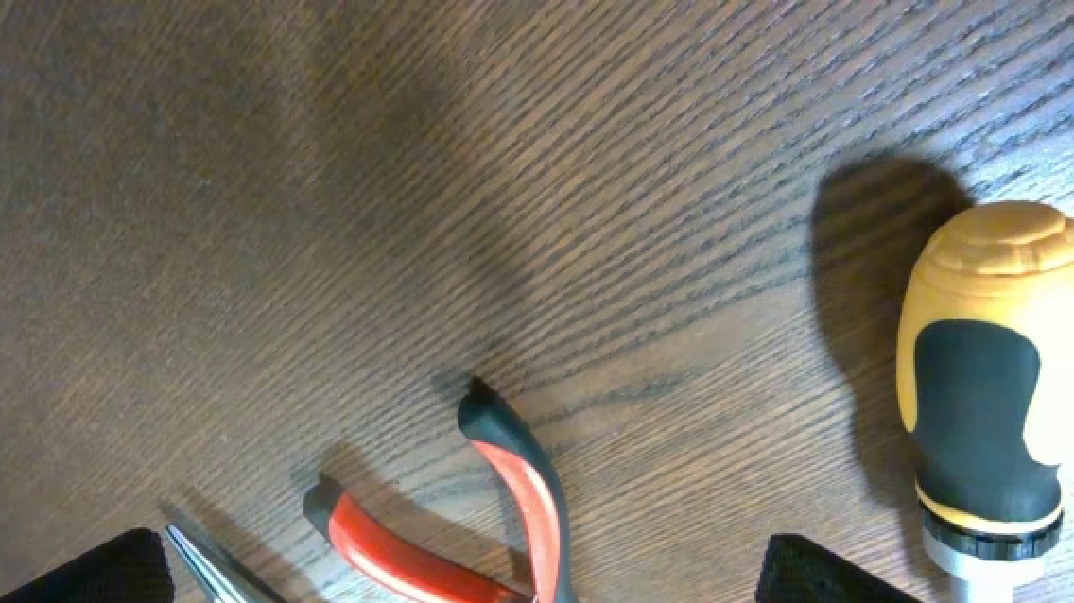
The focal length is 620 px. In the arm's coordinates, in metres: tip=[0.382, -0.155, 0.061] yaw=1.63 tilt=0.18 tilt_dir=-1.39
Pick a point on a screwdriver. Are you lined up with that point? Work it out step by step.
Screwdriver: pixel (987, 310)
Going straight down, the gripper lands at: (513, 359)
Error right in the image: about 0.084 m
Error up in the image: about 0.032 m
Image right, in the arm's axes = (cos(yaw), sin(yaw)) = (cos(1.63), sin(1.63)) = (-0.059, 0.998)
Image up, in the arm's axes = (-sin(yaw), cos(yaw)) = (-0.998, -0.059)
Move = error right * image right + error up * image up = 0.084 * (-0.059, 0.998) + 0.032 * (-0.998, -0.059) = (-0.037, 0.082) m
New position = tip + move = (0.382, -0.155) + (-0.037, 0.082) = (0.345, -0.073) m
Length of the move = sqrt((-0.037)^2 + 0.082^2) = 0.090 m
Lined up (within 0.02 m)? 0.090 >= 0.02, so no
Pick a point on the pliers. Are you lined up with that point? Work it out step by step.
Pliers: pixel (399, 566)
Going straight down, the gripper lands at: (513, 359)
Error right in the image: about -0.031 m
Error up in the image: about -0.069 m
Image right, in the arm's axes = (cos(yaw), sin(yaw)) = (cos(1.63), sin(1.63)) = (-0.059, 0.998)
Image up, in the arm's axes = (-sin(yaw), cos(yaw)) = (-0.998, -0.059)
Move = error right * image right + error up * image up = -0.031 * (-0.059, 0.998) + (-0.069) * (-0.998, -0.059) = (0.071, -0.027) m
New position = tip + move = (0.382, -0.155) + (0.071, -0.027) = (0.453, -0.182) m
Length of the move = sqrt(0.071^2 + (-0.027)^2) = 0.076 m
Lined up (within 0.02 m)? 0.076 >= 0.02, so no
